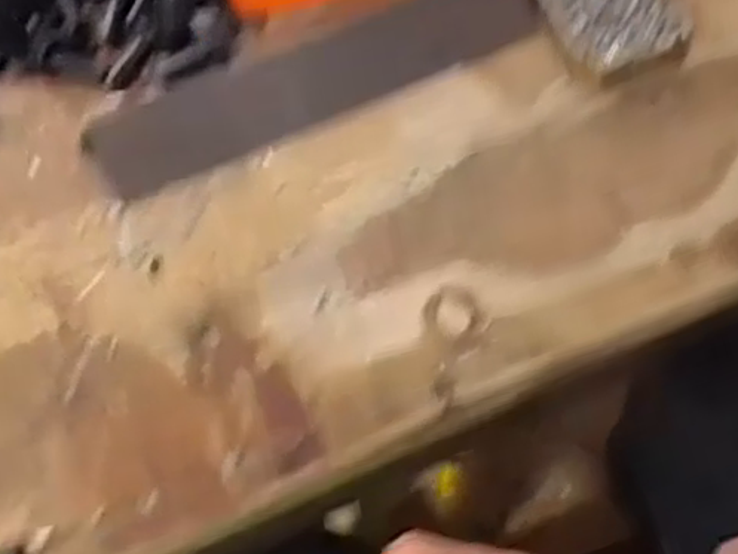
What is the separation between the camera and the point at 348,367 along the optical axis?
0.411 m

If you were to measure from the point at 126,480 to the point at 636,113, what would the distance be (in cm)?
28.0

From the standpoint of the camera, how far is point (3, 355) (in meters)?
0.443

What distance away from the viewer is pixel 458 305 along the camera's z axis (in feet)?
1.362

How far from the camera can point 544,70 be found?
0.469m

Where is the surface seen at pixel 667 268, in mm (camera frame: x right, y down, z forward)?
(129, -4, 404)

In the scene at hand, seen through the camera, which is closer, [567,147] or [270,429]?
[270,429]

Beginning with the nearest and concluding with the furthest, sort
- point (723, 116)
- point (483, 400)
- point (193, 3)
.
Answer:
point (483, 400)
point (723, 116)
point (193, 3)

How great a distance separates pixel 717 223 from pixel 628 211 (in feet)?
0.131

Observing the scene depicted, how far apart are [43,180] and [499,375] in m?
0.244

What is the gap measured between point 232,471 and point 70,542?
2.74 inches

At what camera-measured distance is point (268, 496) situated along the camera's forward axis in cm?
38.9

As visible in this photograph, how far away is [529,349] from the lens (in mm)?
399

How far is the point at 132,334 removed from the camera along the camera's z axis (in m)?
0.436

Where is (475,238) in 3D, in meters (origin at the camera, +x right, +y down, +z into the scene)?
(0.049, -0.017, 0.433)

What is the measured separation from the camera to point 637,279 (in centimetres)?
40.5

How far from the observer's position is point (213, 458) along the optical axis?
401mm

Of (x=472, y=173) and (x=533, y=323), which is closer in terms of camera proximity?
(x=533, y=323)

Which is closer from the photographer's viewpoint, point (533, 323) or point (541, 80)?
point (533, 323)

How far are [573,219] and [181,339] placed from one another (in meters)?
0.182

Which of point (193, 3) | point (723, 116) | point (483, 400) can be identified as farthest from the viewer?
point (193, 3)

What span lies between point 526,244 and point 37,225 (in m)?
0.231

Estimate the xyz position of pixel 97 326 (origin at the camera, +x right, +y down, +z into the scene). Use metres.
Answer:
(-0.119, 0.023, 0.442)
